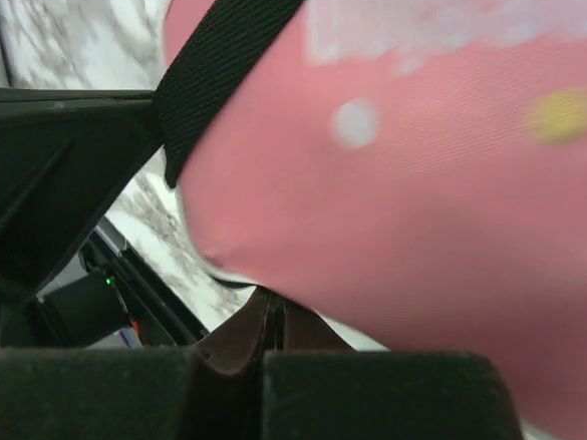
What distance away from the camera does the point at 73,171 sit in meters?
0.133

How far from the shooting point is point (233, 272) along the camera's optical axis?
135mm

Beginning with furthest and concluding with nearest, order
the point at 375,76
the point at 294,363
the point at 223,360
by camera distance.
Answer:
the point at 375,76, the point at 223,360, the point at 294,363

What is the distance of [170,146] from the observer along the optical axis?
0.135 metres

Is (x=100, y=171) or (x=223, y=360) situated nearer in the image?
(x=223, y=360)

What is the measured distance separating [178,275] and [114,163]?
0.166 metres

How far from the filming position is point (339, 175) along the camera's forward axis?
106mm

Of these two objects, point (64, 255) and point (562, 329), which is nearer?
point (562, 329)

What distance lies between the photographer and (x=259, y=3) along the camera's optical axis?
0.100m

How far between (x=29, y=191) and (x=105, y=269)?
27.9cm

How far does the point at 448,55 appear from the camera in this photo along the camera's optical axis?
79 millimetres

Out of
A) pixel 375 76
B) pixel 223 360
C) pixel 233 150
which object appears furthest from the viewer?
pixel 233 150

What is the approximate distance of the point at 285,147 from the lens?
0.112 m

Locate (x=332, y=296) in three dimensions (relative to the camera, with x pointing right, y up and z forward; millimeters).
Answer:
(11, -22, 115)

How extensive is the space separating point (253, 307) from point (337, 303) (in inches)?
0.98

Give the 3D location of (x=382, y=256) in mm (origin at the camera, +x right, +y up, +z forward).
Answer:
(24, -10, 106)

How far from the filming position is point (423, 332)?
0.101 metres

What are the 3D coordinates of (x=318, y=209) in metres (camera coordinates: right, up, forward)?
(0.007, 0.003, 0.113)

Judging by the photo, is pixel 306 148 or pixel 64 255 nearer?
pixel 306 148

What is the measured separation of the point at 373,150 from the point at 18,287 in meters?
0.123

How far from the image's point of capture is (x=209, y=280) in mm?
258

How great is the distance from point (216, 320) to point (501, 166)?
23.4 cm
